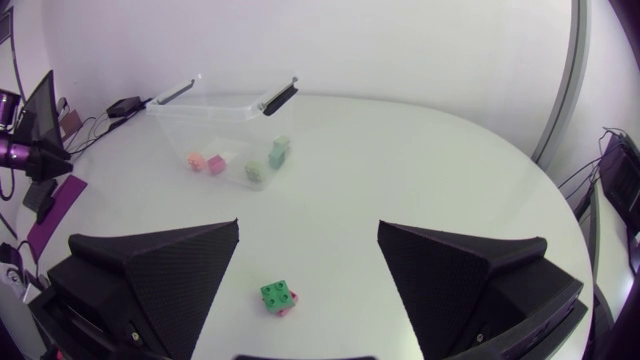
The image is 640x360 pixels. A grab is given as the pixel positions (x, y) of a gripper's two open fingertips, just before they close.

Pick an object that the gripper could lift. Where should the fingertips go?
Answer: [[268, 280], [292, 323]]

